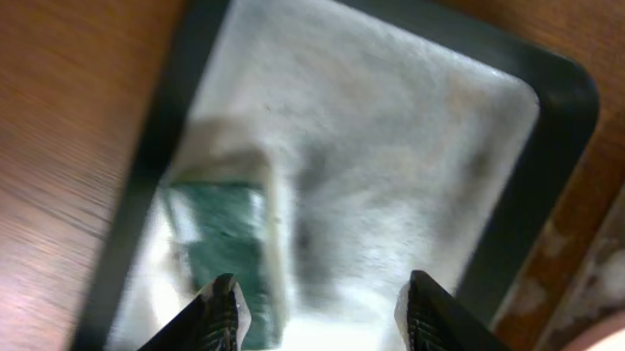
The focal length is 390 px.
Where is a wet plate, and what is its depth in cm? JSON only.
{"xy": [400, 123], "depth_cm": 21.0}
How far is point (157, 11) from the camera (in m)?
0.216
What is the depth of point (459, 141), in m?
0.209
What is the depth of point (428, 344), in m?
0.078
